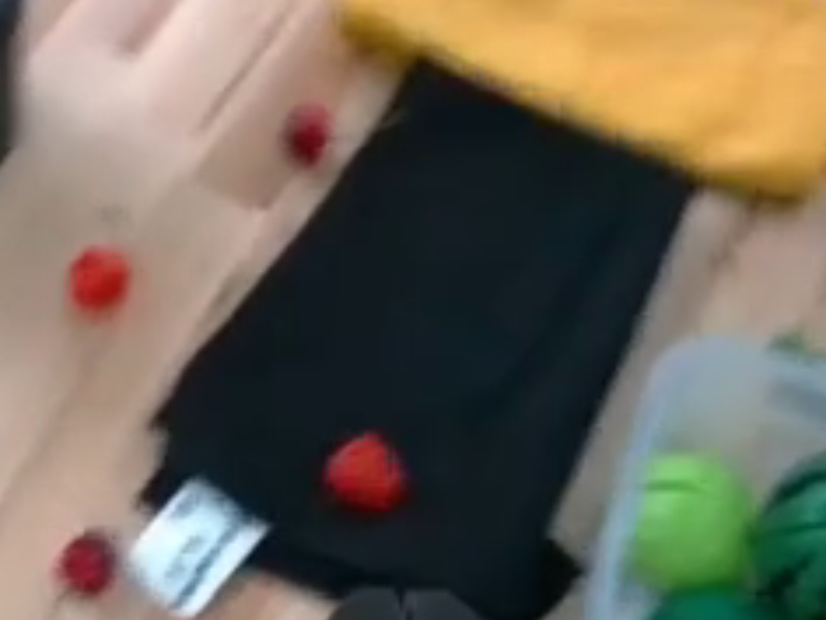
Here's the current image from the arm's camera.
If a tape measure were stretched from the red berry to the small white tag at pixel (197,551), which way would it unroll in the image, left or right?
Left.
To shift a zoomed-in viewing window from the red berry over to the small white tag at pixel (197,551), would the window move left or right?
Left.
